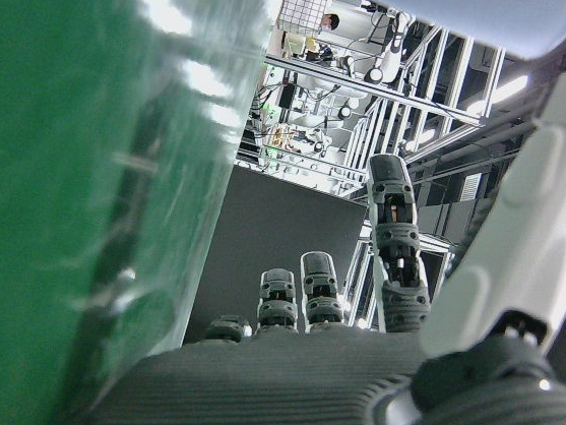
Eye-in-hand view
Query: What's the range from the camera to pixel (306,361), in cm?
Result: The z-distance from the camera to pixel (306,361) is 8.7 centimetres.
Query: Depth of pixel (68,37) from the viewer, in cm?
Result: The z-distance from the camera to pixel (68,37) is 5.7 centimetres.
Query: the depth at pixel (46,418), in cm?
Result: Pixel (46,418) has a depth from the camera of 8.4 centimetres.
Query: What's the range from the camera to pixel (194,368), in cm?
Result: The distance between the lens and pixel (194,368) is 8.7 centimetres.
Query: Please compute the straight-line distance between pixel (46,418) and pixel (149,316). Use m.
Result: The straight-line distance between pixel (46,418) and pixel (149,316) is 0.077 metres.
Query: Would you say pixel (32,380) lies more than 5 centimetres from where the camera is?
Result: yes
